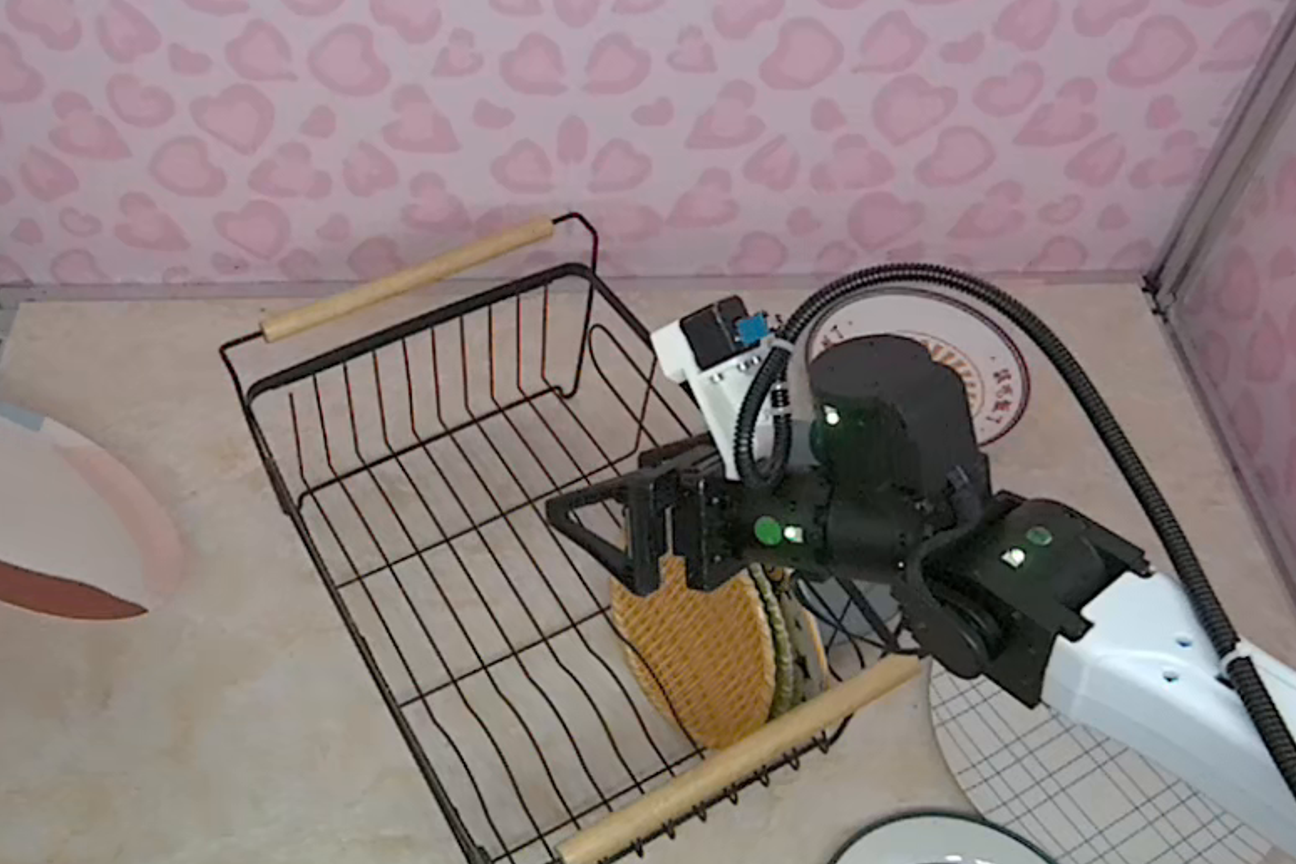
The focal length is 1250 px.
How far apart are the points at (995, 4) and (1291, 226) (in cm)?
33.3
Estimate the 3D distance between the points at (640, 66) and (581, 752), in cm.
57.4
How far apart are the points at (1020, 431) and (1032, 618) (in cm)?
62.2
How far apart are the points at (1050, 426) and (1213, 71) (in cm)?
33.3
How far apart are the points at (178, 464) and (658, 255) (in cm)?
50.3
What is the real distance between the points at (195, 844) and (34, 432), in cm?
34.2
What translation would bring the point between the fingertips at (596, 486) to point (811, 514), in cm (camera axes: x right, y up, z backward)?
10.2, -0.7, 10.2
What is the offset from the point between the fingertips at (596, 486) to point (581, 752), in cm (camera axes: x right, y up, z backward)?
0.0, -20.3, -15.9
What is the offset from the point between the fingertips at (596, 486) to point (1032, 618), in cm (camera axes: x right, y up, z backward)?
16.9, -4.0, 21.3
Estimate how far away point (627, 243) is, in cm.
122.8
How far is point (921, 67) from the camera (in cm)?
108.3
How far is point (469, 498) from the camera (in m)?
1.05
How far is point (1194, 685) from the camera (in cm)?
49.8
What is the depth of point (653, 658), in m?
0.94
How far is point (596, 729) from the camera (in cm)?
90.6
